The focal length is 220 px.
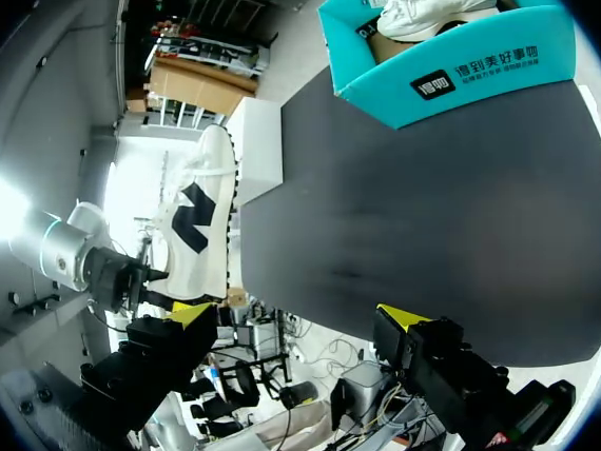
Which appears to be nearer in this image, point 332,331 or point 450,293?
point 450,293

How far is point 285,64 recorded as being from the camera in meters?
2.29

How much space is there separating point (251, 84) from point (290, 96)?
4.276 feet

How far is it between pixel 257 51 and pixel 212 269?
11.999 ft

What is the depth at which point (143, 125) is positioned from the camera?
3.77 m

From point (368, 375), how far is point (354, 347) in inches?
15.90

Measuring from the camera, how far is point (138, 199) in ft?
12.07

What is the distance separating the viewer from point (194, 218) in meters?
0.29

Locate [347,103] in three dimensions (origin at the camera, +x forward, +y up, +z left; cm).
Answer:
(46.8, 29.0, -11.2)

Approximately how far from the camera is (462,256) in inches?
10.57

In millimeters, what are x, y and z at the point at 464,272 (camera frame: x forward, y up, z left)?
(263, -69, -246)

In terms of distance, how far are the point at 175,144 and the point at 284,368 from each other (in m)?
4.76

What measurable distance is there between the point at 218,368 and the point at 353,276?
189.0 cm

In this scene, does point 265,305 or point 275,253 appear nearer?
point 275,253

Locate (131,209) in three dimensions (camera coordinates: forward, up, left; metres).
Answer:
(3.568, 0.350, 3.418)

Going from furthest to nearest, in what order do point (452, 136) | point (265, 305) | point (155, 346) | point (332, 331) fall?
point (265, 305)
point (332, 331)
point (452, 136)
point (155, 346)

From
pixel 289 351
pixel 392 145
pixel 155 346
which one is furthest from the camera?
pixel 289 351

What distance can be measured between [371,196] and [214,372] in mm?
2026

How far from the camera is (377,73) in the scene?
0.726 ft

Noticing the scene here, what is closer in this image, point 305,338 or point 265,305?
point 305,338

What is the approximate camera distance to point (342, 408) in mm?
871

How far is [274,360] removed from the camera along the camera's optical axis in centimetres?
204.3

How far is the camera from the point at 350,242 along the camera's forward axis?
0.46 metres
